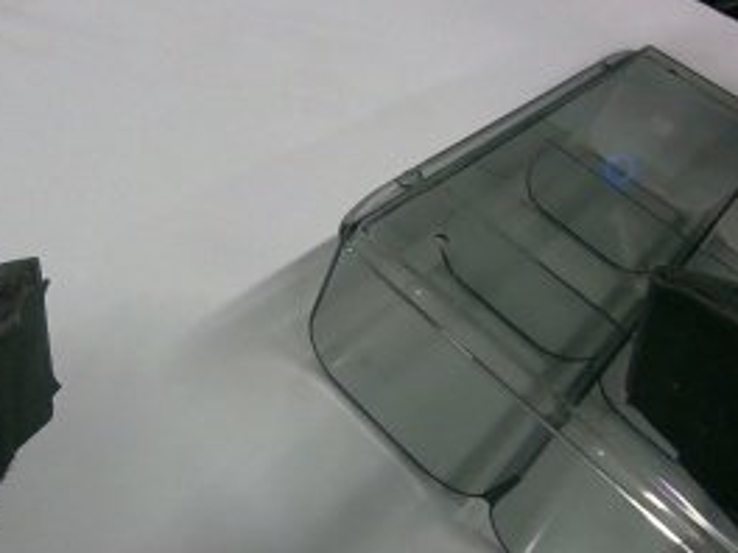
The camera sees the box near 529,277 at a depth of 21.4 cm.
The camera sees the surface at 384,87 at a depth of 26.6 cm.
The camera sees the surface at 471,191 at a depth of 21.8 cm.
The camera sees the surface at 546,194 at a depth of 24.4 cm.
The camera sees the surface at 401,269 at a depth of 13.3 cm.
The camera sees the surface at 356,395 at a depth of 15.9 cm.
